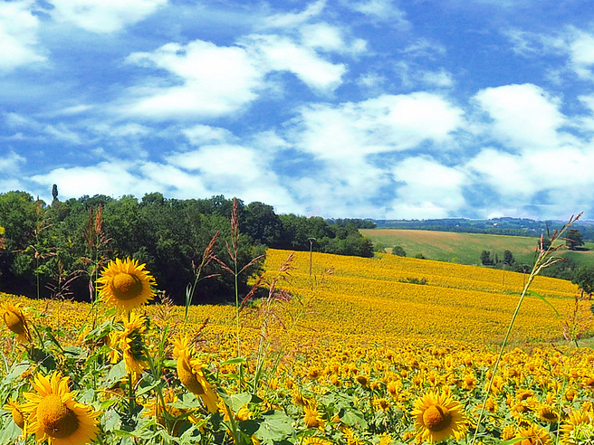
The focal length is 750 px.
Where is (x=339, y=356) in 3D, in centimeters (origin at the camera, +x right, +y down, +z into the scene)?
(43, 143, 777)

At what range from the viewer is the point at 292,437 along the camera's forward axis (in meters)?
2.68

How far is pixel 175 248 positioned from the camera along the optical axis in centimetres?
1590

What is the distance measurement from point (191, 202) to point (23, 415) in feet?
146

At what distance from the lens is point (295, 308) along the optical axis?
5035mm

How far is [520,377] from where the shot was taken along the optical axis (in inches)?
309

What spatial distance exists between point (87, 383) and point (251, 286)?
41.9 inches

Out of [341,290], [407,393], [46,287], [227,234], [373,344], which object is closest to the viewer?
[227,234]

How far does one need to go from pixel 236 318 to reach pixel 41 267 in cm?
110

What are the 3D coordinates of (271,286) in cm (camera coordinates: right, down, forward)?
(-13, 31, 350)

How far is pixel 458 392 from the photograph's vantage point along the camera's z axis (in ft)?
21.3

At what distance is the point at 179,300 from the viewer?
7.28 meters

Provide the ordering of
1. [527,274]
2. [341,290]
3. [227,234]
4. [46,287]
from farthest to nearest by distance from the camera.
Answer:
[341,290], [46,287], [227,234], [527,274]

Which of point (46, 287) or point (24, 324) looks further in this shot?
point (46, 287)

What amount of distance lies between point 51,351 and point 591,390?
14.0 ft

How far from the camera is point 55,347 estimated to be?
332cm

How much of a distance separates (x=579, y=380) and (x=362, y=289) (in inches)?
1789

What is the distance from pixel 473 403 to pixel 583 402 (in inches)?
32.9

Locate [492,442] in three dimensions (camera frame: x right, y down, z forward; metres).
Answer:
(0.92, 1.05, 3.50)

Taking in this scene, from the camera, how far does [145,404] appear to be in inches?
105

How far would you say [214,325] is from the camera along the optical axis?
4.84m

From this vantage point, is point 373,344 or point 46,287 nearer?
point 46,287

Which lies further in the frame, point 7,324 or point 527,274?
point 7,324
